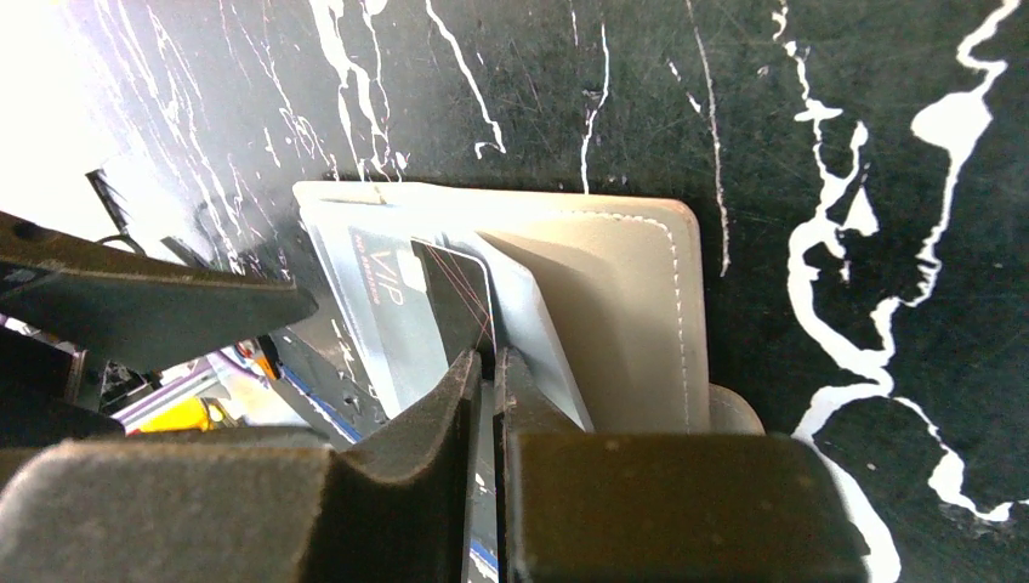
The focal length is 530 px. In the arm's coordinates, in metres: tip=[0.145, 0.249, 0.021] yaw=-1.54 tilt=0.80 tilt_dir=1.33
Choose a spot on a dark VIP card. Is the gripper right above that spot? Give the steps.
Dark VIP card: pixel (452, 270)
Where the gripper would land: (512, 341)
Offset right in the image ≈ -0.016 m
Offset up in the image ≈ 0.022 m
Image right, in the arm's axes = (cos(yaw), sin(yaw)) = (cos(-1.54), sin(-1.54)) = (0.031, -1.000)
Image up, in the arm's axes = (-sin(yaw), cos(yaw)) = (1.000, 0.031)
Move = offset right * image right + offset up * image up = -0.016 * (0.031, -1.000) + 0.022 * (1.000, 0.031) = (0.022, 0.017) m
Target = tip + move = (0.145, 0.249) + (0.022, 0.017) = (0.167, 0.266) m
Distance to move = sqrt(0.022^2 + 0.017^2) = 0.028 m
Lined up (within 0.02 m)? 0.028 >= 0.02, so no
